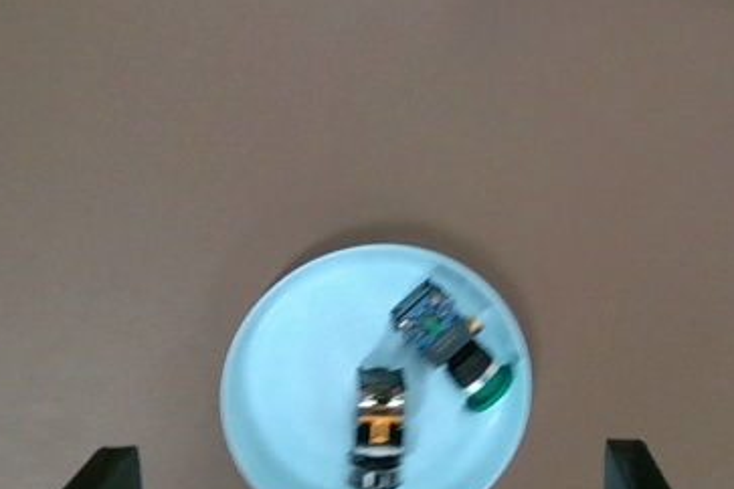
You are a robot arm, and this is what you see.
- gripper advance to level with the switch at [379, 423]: 278 millimetres
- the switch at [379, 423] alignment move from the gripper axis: left 18 millimetres and down 114 millimetres
